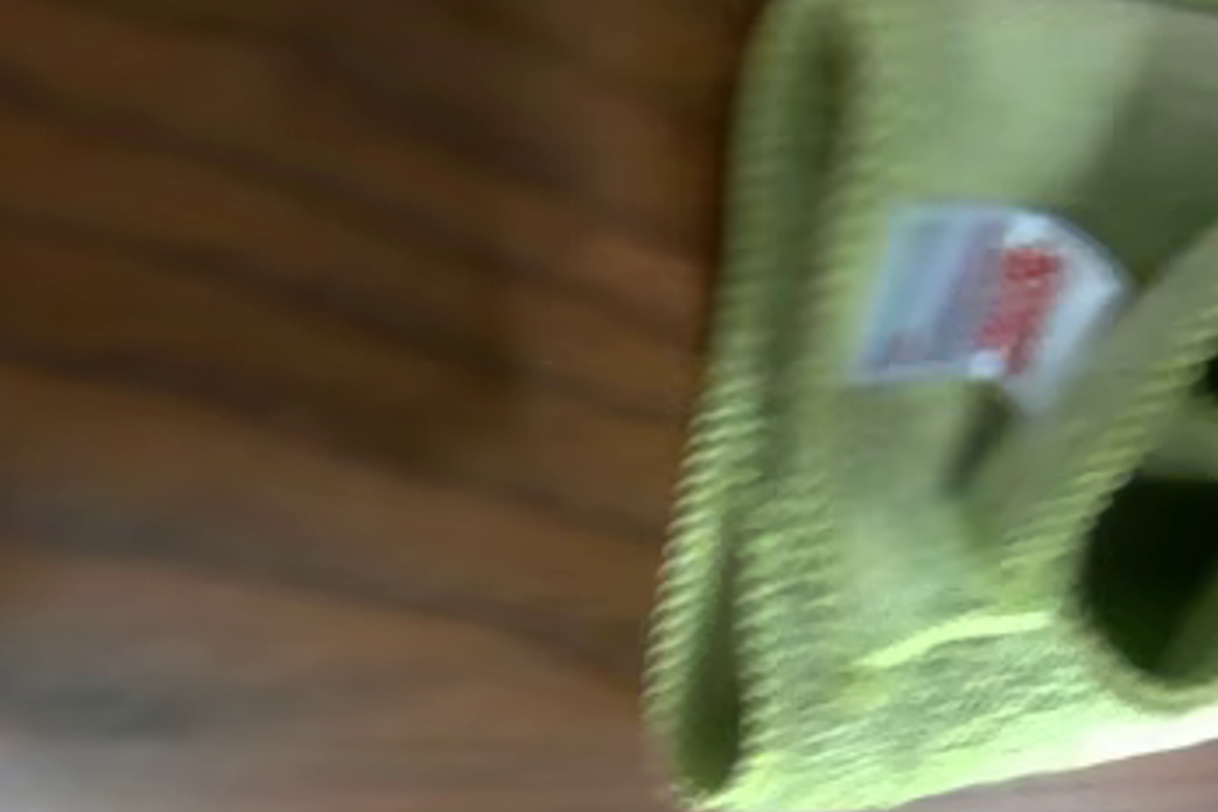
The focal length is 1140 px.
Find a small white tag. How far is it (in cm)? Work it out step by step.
Location: (999, 285)
Edge pixels: (983, 378), (1012, 209)
Size in pixels = sqrt((1012 - 983)^2 + (378 - 209)^2) = 171 px
Real size: about 1.9 cm
Depth = focal length * real size / size in pixels = 1140 * 1.9 / 171 = 12.7 cm
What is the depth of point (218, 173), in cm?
10.5
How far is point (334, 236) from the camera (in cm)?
11.2
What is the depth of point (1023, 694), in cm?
15.4
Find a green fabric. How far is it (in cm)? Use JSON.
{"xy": [978, 582], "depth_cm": 13.9}
